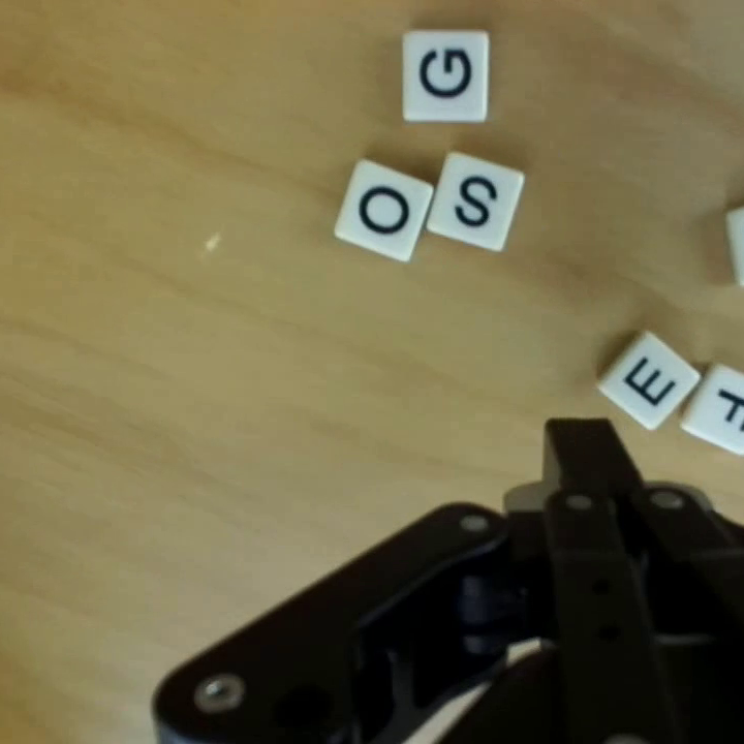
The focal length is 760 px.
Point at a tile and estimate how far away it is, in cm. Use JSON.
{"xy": [444, 63], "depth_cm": 16.7}
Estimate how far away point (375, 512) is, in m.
0.200
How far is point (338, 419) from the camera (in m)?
0.193
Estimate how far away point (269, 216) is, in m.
0.180
